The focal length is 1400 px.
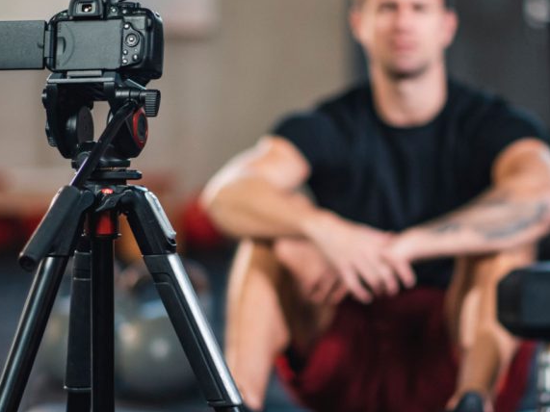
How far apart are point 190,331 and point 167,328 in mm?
1729

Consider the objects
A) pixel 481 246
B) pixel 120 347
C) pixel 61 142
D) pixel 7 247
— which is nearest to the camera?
pixel 61 142

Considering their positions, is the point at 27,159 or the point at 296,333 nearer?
the point at 296,333

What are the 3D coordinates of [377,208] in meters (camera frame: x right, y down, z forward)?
(0.20, 0.00, 2.73)

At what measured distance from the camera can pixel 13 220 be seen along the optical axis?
7.06 metres

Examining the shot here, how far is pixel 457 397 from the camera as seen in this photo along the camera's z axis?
2496 mm

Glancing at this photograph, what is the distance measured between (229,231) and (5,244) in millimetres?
4633

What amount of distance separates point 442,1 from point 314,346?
0.71m

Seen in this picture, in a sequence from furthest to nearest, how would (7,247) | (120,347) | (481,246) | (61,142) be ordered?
(7,247)
(120,347)
(481,246)
(61,142)

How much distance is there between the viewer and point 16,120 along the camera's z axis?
23.4ft

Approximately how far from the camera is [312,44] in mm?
7250

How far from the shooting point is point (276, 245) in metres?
2.62

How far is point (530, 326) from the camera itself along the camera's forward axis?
2.35 metres

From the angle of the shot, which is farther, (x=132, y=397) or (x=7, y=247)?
(x=7, y=247)

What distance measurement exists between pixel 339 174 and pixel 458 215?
28 cm

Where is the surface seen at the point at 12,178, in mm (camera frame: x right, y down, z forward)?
(-1221, -127, 6516)

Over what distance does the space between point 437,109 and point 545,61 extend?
4.66 metres

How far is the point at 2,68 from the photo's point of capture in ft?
5.07

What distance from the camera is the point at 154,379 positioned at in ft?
10.6

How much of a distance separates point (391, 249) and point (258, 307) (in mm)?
287

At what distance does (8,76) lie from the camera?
713cm

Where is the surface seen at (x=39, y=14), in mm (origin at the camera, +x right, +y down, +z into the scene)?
(-1172, -954, 6997)

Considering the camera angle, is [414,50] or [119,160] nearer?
[119,160]
